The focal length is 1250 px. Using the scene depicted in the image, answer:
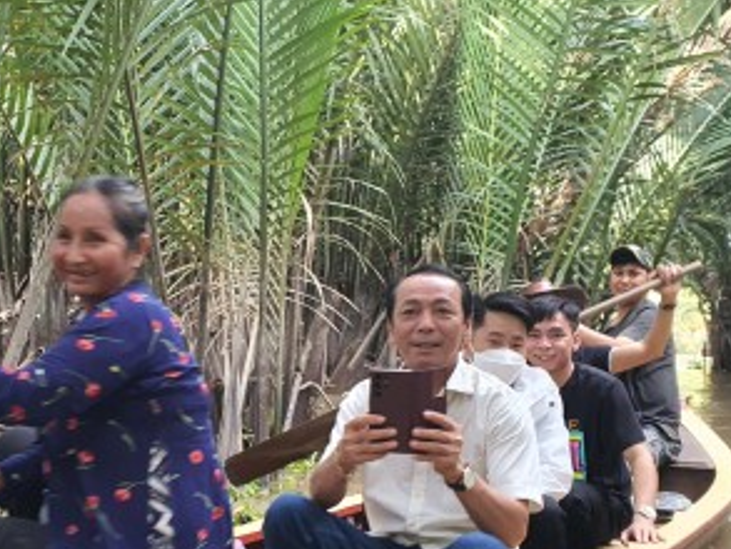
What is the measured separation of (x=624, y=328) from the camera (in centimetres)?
535

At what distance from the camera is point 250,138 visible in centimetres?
482

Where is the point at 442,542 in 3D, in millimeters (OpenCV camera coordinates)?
(176, 608, 2826)

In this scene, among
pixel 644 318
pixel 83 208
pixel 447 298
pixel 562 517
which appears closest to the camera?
pixel 83 208

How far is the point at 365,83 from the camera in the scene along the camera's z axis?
277 inches

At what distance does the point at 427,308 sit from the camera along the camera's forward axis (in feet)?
9.02

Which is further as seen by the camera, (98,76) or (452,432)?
(98,76)

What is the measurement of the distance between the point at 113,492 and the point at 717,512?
303 centimetres

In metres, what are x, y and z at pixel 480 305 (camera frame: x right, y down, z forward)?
(0.33, 0.09, 3.69)

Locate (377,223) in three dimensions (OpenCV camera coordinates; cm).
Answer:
(7, -29, 728)

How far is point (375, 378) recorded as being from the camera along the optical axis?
2.47 meters

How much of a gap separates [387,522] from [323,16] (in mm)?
2331

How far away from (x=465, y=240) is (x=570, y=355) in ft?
11.2

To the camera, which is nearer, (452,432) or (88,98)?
(452,432)

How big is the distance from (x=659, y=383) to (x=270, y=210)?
1766mm

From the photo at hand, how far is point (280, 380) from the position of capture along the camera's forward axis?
5.65 m

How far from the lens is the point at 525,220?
754 cm

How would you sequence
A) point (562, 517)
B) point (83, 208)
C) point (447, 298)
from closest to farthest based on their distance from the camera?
point (83, 208), point (447, 298), point (562, 517)

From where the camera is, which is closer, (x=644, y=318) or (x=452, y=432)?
(x=452, y=432)

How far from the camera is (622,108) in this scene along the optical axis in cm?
666

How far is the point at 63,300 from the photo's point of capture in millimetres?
5461

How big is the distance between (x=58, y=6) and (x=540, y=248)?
18.0 feet

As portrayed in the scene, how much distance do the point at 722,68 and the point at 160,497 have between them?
24.6ft
